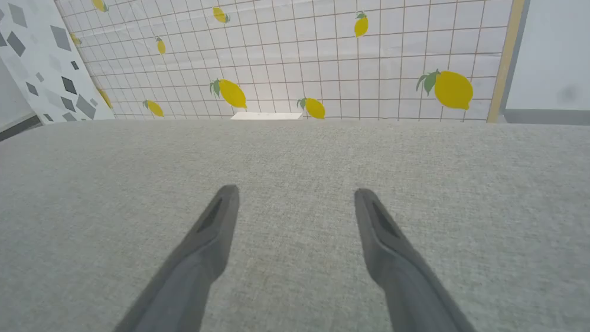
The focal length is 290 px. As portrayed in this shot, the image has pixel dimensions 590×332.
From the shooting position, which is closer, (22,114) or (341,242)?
(341,242)

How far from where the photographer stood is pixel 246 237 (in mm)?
152

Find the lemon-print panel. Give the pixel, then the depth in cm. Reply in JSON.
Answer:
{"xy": [321, 45], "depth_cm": 70.7}

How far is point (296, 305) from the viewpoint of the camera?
0.12 metres

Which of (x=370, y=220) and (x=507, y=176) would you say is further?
(x=507, y=176)

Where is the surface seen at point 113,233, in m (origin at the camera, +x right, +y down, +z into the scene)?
(-0.110, 0.041, 0.171)

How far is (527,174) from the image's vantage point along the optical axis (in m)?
0.17

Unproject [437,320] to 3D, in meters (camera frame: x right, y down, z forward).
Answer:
(0.030, 0.032, 0.061)

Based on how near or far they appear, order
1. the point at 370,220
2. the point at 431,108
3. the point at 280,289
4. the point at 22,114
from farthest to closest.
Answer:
the point at 22,114 → the point at 431,108 → the point at 280,289 → the point at 370,220

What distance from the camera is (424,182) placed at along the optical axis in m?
0.17

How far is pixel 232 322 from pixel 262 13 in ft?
2.42

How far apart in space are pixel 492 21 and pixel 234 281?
0.69 metres

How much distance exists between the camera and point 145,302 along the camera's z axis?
0.208 ft

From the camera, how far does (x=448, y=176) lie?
17.5cm

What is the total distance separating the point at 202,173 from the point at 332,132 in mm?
111

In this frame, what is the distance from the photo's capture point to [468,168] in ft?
0.59

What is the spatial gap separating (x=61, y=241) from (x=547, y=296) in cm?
24.5

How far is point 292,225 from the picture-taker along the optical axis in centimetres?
15.5
